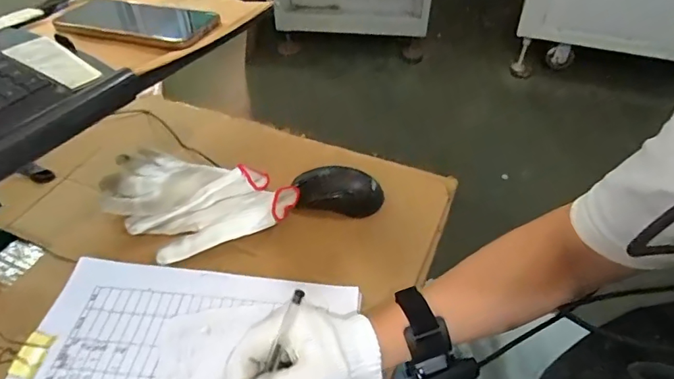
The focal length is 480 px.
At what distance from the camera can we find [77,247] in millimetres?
529

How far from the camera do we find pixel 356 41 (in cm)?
197.6

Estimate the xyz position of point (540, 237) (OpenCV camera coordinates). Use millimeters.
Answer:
(177, 42, 418)

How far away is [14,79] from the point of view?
1.296 ft

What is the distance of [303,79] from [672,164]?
1789 millimetres

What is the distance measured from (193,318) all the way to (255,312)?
0.059m

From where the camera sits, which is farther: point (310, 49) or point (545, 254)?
point (310, 49)

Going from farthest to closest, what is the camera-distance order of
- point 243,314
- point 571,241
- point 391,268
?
point 391,268
point 243,314
point 571,241

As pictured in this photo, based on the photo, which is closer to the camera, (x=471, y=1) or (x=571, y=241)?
(x=571, y=241)

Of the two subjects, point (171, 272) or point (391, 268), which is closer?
point (171, 272)

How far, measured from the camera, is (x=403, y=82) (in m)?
2.059

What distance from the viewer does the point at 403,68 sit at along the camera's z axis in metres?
2.046

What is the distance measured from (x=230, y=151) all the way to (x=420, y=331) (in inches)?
15.48

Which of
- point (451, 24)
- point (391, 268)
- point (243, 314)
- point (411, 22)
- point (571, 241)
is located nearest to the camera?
point (571, 241)

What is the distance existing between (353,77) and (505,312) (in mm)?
1729

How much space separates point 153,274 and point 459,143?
5.497 feet

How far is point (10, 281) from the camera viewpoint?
19.89 inches

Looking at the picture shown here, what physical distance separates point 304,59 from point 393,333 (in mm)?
1706

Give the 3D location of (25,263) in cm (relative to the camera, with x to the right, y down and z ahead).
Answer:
(-33.8, 8.0, 51.9)

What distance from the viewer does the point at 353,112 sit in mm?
2059

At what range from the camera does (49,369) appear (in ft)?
1.408

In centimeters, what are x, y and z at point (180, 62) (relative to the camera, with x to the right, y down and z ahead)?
(-15.4, -12.5, 47.0)

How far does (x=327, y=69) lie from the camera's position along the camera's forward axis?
2.008 m
